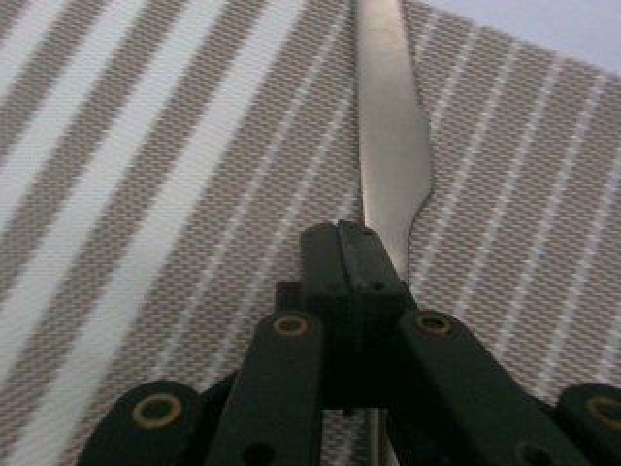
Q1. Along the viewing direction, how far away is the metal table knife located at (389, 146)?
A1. 118 mm

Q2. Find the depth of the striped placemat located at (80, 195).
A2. 116 mm

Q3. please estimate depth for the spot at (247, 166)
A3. 119 mm

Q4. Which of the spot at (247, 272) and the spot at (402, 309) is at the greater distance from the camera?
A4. The spot at (247, 272)

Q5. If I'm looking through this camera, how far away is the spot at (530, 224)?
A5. 118 mm

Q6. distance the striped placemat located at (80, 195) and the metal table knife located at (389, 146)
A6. 87 mm

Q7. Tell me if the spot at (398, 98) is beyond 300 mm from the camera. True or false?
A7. False

